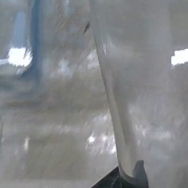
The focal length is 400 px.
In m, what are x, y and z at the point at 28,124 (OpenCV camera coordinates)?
(-0.030, 0.015, 0.205)

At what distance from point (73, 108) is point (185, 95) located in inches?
2.15

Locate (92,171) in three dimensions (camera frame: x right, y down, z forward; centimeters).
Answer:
(0.0, 3.6, 19.2)

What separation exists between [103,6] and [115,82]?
39mm

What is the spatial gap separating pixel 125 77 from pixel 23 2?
7.0 cm

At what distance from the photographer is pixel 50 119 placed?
0.202m

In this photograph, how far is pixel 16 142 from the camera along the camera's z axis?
0.205 meters

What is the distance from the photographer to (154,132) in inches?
7.19

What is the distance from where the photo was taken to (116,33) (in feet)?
0.655

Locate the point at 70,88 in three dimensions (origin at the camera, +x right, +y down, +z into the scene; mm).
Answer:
(-10, -3, 202)

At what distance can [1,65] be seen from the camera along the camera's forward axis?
0.142 metres

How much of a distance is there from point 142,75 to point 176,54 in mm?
19

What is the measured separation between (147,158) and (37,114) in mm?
58

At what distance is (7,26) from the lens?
13.8 centimetres

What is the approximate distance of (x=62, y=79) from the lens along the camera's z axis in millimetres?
204

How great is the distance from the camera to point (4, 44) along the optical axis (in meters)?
0.140

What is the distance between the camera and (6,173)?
0.204 metres
